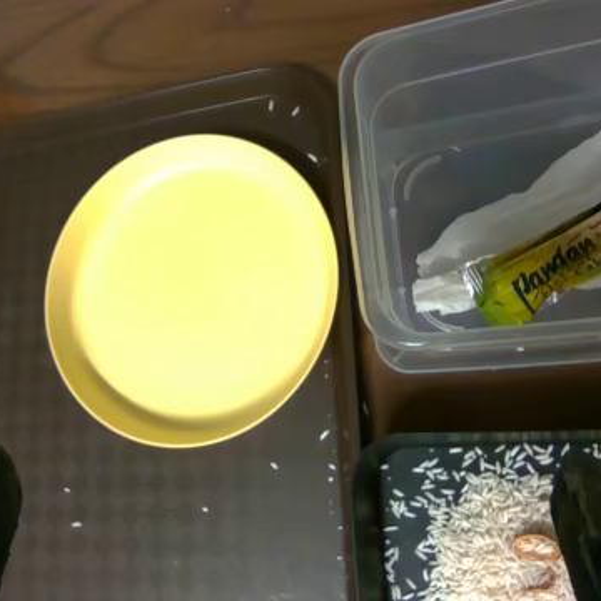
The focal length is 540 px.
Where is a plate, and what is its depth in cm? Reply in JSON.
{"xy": [192, 277], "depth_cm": 33.3}
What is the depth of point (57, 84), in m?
0.402
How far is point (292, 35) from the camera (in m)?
0.353
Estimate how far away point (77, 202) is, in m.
0.370
